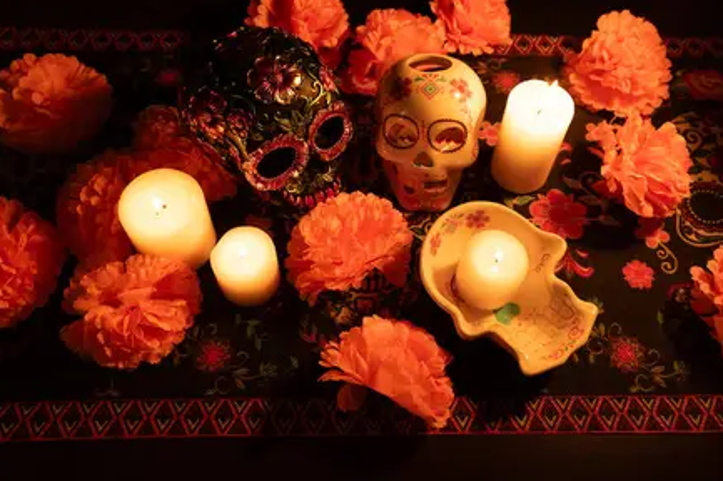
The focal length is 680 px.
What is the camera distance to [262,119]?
73 cm

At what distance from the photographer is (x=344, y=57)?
1020 millimetres

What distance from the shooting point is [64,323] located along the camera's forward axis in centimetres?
84

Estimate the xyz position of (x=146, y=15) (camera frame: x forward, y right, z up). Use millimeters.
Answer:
(1096, -351, 366)

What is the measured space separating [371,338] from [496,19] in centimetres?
56

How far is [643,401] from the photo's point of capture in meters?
0.80

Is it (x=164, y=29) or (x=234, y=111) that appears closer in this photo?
(x=234, y=111)

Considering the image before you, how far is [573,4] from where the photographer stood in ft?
3.67

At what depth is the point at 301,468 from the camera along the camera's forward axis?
771 millimetres

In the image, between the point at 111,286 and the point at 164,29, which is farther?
the point at 164,29

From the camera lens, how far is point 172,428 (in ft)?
2.59

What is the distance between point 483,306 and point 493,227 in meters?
0.10

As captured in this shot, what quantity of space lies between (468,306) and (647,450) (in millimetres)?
258

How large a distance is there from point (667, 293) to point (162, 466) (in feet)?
2.12

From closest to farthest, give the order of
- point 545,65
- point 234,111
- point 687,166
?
1. point 234,111
2. point 687,166
3. point 545,65

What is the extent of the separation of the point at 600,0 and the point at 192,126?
2.47ft

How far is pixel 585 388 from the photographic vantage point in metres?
0.81

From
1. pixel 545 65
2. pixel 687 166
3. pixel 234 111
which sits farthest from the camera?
pixel 545 65

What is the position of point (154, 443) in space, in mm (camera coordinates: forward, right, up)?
(782, -233, -228)

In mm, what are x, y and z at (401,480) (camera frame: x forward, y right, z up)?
(765, 45, -265)

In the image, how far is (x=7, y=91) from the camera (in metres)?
0.91

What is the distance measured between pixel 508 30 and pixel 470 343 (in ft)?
1.64

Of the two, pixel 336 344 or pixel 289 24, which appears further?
pixel 289 24
